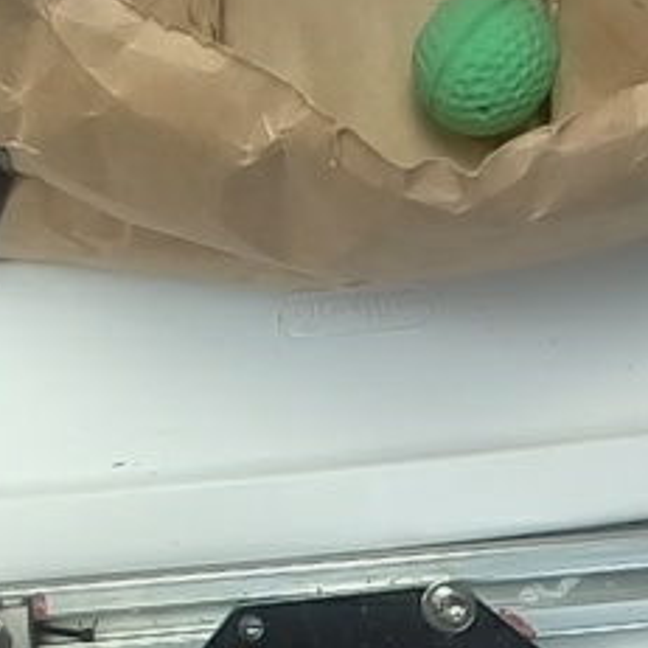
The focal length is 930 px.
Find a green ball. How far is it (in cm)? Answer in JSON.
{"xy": [489, 49], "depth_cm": 24.8}
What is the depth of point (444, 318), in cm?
28.5
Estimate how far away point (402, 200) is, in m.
0.16
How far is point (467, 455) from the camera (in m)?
0.28
